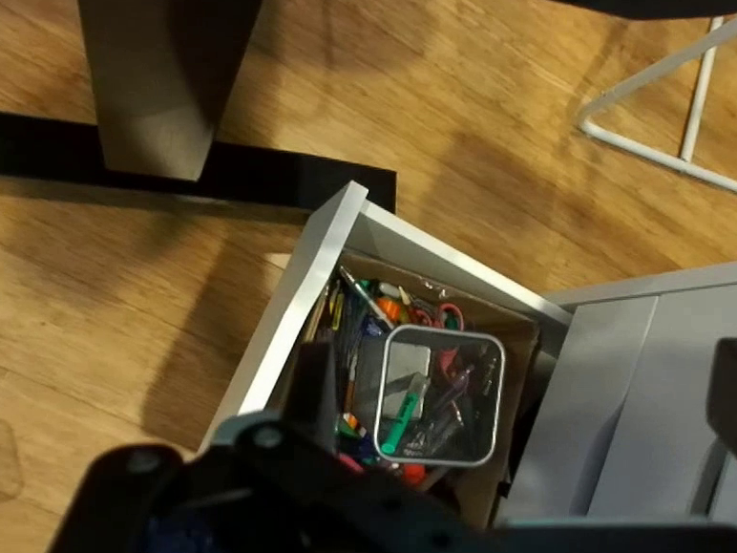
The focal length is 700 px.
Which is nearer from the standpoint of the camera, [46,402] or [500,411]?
[500,411]

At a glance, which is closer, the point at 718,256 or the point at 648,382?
the point at 648,382

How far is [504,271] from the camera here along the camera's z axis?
3.869 ft

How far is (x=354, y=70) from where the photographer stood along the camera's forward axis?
1.13 m

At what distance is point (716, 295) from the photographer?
463mm

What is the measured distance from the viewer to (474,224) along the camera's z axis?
1.17 metres

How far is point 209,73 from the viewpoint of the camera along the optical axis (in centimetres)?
51.9

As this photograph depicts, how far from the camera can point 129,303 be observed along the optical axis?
0.96 meters

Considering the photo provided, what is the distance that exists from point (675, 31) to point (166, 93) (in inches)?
44.33

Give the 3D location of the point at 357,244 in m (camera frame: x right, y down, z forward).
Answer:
(-0.010, -0.030, 0.655)

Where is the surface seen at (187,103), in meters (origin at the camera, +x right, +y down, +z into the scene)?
(-0.148, -0.142, 0.584)

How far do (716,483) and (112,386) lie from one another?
0.78 m

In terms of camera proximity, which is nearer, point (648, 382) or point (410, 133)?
point (648, 382)

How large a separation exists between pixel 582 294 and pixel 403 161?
569mm

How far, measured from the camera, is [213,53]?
484mm

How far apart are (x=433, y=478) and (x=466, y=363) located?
0.11m

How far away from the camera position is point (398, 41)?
1.16 meters
